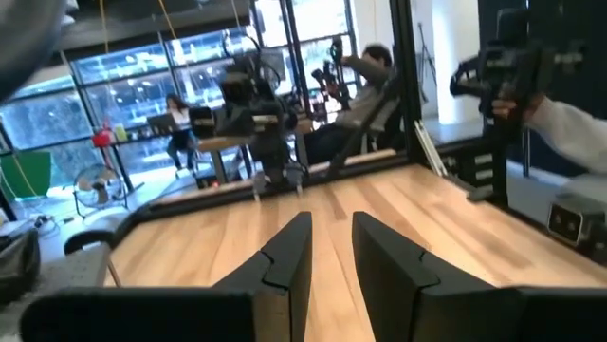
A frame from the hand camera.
Compute the depth of the surface at x=173, y=34 in camera coordinates. -> I'd estimate 3.91 m.
Estimate the camera's range to the surface at x=28, y=220. -> I'd say 3.74 m.
the depth at the surface at x=48, y=143? -> Somewhere near 4.08 m.
What's the distance to the surface at x=188, y=259 from the camera position? -> Estimated at 0.54 m.
